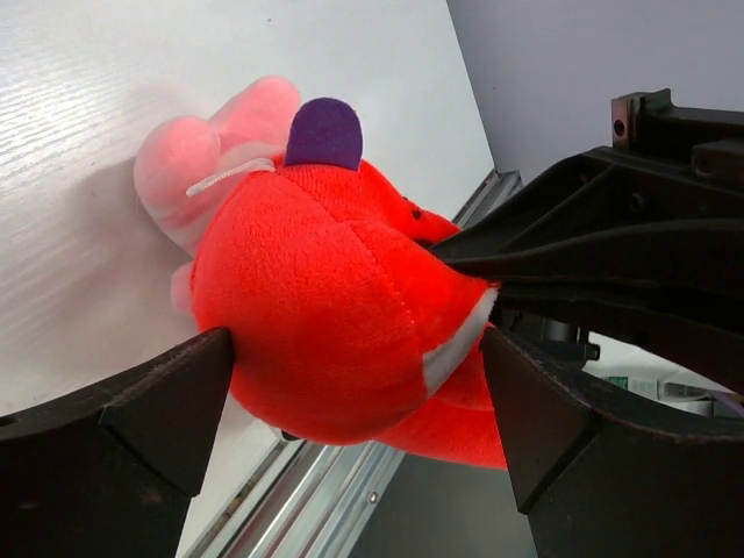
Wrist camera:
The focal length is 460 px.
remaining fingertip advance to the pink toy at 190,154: 9.3 cm
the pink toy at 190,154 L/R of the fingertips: left
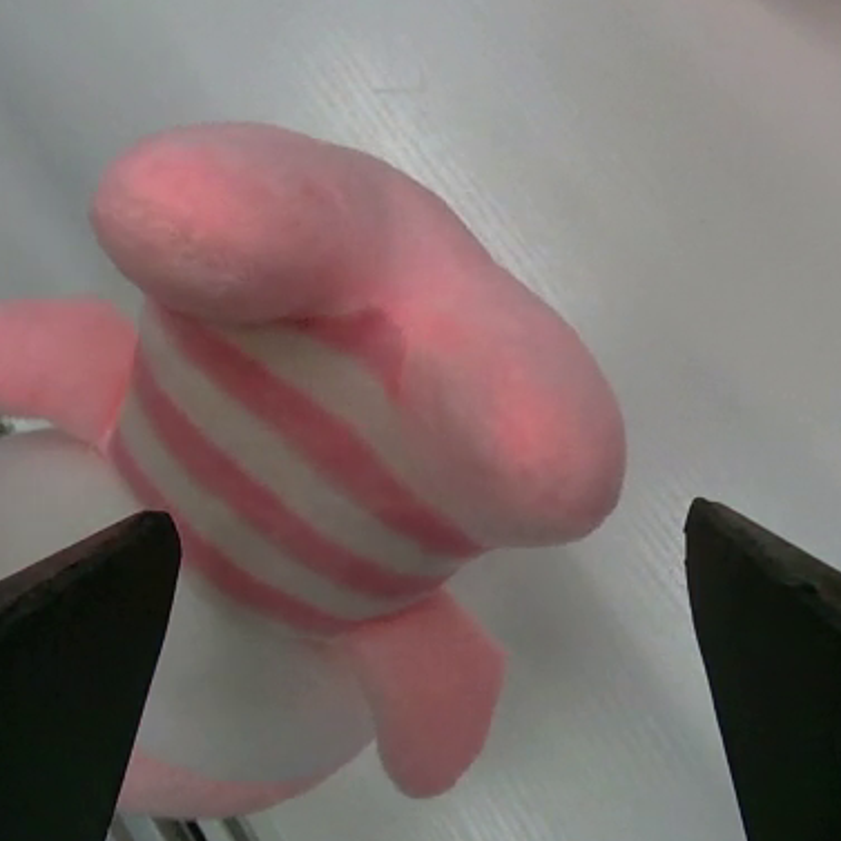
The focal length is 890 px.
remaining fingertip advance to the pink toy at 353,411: 1.7 cm
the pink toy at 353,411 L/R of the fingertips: left
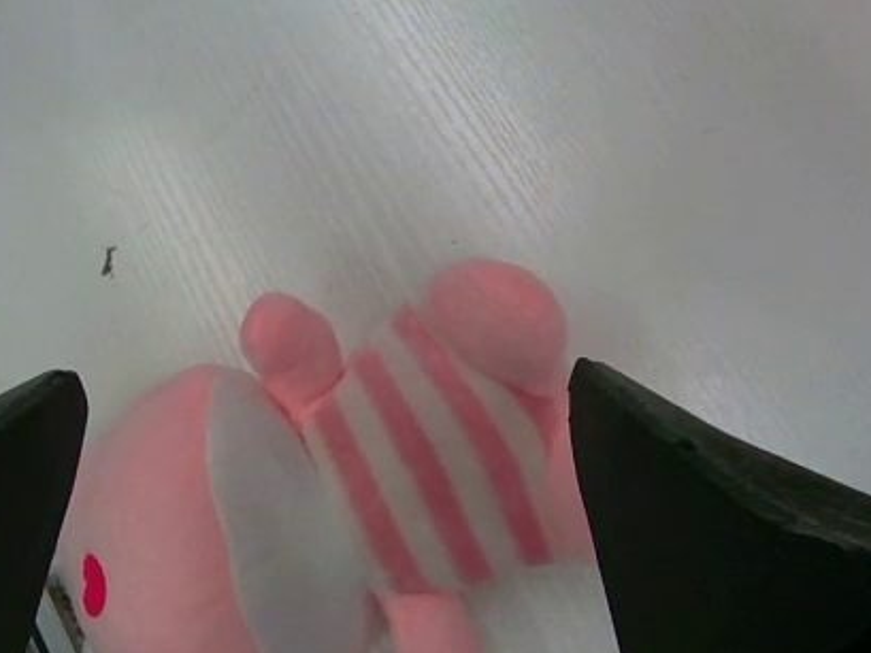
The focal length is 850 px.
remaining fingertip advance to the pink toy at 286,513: 1.7 cm
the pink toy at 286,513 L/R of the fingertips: left
